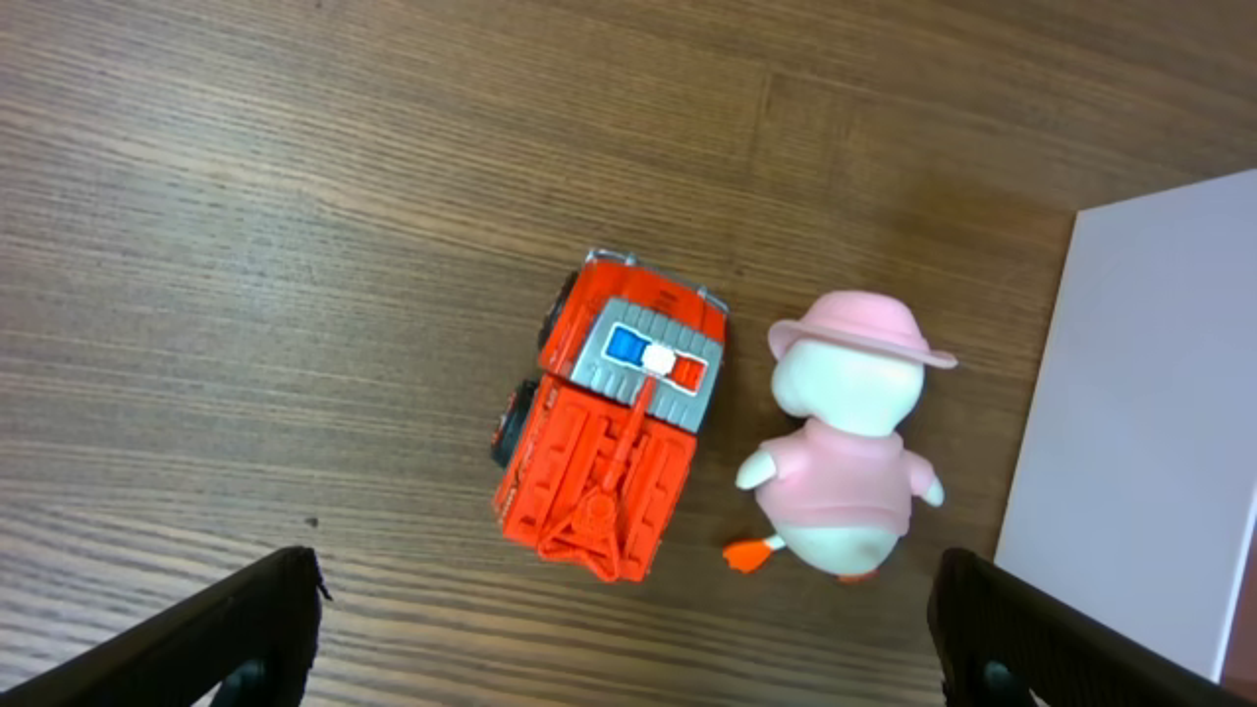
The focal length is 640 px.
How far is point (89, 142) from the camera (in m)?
0.22
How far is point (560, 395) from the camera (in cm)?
18.1
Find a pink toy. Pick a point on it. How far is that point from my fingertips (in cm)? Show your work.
Where the fingertips would meet: pixel (622, 580), depth ≈ 9.5 cm
Pink toy: pixel (835, 478), depth ≈ 22.0 cm
Ahead = object depth − fingertip depth = 22.0 − 9.5 = 12.5 cm
Right of the fingertips ≈ 7.2 cm
Down from the fingertips ≈ 0.9 cm
Straight-line distance = √(ahead² + right² + down²) = √(12.5² + 7.2² + 0.9²) = 14.5 cm
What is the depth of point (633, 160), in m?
0.25
